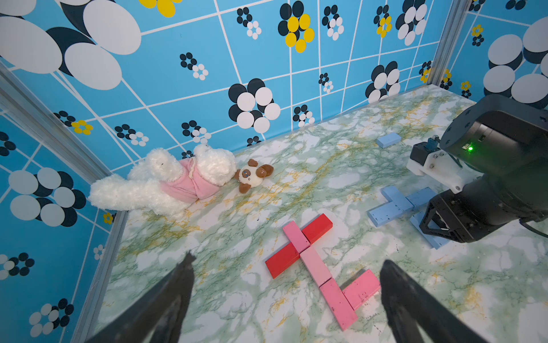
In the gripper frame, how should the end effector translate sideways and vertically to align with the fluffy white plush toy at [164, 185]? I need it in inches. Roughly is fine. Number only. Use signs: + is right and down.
[-10, 5]
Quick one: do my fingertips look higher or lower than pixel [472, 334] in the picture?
higher
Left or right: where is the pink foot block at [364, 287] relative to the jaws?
right
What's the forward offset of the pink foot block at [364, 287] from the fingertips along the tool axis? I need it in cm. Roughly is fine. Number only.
13
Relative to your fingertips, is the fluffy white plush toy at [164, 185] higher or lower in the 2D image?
higher
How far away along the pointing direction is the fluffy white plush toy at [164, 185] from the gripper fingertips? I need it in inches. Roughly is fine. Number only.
11
